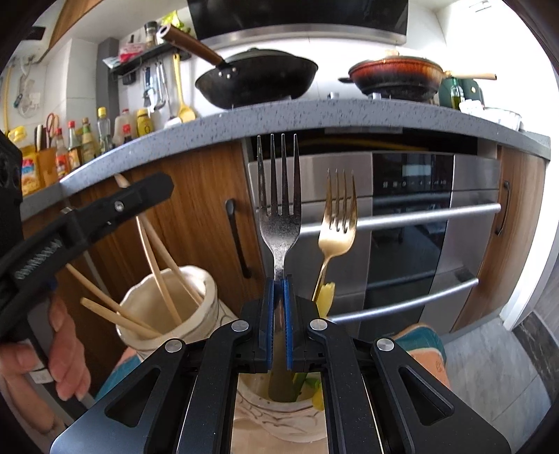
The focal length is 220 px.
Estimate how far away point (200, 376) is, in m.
0.051
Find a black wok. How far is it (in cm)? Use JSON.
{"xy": [255, 76], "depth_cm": 40.5}
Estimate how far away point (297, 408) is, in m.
0.087
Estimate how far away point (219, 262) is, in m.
0.391
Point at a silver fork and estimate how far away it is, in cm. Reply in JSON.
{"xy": [280, 231], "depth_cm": 14.4}
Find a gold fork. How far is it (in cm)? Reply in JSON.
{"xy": [338, 227], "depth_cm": 14.9}
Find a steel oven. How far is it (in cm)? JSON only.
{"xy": [437, 267], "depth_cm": 40.3}
